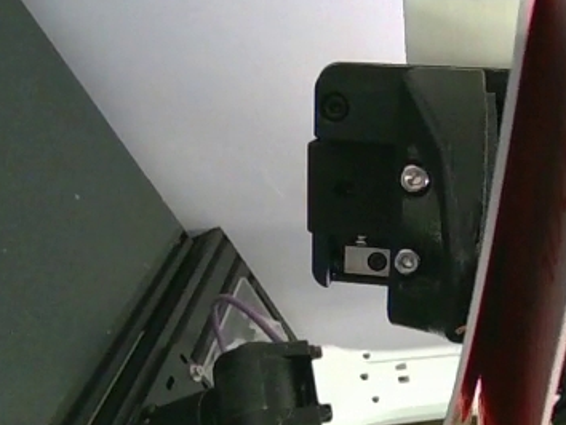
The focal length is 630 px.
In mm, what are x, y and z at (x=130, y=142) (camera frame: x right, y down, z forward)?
(-167, -76, 739)

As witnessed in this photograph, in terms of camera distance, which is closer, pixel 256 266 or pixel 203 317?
pixel 203 317

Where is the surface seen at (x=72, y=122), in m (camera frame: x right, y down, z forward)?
(-0.187, -0.080, 0.603)

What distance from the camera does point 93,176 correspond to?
1.950 feet

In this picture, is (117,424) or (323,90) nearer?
(323,90)

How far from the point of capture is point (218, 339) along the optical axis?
0.638 meters

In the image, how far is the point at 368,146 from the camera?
173 mm

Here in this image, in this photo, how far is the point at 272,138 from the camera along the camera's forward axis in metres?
0.717

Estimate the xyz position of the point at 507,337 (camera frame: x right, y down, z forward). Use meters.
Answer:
(0.031, 0.017, 0.083)

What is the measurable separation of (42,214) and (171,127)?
0.790 ft

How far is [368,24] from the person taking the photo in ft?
2.121

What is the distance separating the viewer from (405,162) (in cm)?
15.2

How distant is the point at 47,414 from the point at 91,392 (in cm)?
4.8

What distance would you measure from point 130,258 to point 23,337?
0.158 metres

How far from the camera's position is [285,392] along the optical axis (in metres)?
0.432

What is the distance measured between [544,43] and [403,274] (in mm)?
88

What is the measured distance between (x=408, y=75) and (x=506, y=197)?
0.217 ft

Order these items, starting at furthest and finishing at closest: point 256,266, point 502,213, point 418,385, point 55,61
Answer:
point 256,266, point 55,61, point 418,385, point 502,213

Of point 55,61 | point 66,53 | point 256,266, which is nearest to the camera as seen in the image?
point 55,61

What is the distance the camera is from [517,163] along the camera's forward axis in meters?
0.077

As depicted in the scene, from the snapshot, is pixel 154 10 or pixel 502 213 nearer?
pixel 502 213

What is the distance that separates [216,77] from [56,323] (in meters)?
0.326

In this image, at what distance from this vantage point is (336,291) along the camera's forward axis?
789mm
